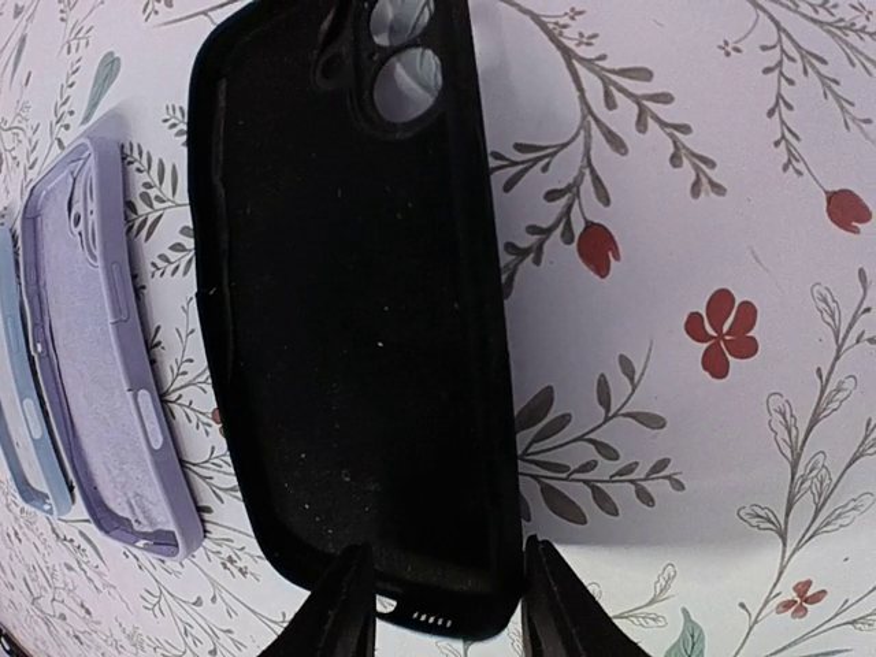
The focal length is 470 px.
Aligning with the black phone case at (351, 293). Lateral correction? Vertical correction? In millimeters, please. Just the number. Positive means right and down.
[-20, -51]
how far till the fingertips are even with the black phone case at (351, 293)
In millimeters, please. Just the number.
31
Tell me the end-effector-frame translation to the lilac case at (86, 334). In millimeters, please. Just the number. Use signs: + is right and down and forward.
[-131, -26, 62]
